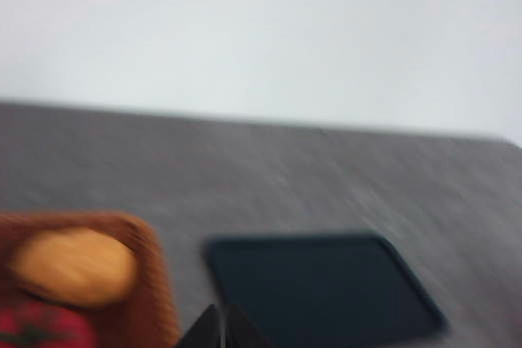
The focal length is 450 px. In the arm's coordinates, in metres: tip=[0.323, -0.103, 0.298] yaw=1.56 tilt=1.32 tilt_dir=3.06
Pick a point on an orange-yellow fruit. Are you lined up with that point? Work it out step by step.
Orange-yellow fruit: pixel (78, 267)
Where the gripper would land if lowered vertically: below the image
Error right in the image ~ -0.076 m
Error up in the image ~ 0.194 m
Image right, in the arm's axes = (cos(yaw), sin(yaw)) = (cos(1.56), sin(1.56)) = (0.011, 1.000)
Image up, in the arm's axes = (-sin(yaw), cos(yaw)) = (-1.000, 0.011)
Move = error right * image right + error up * image up = -0.076 * (0.011, 1.000) + 0.194 * (-1.000, 0.011) = (-0.195, -0.074) m
Goal = tip + move = (0.323, -0.103) + (-0.195, -0.074) = (0.128, -0.177) m
Distance to move = sqrt((-0.195)**2 + (-0.074)**2) = 0.209 m
Lined up (within 0.02 m)? 0.209 >= 0.02, so no
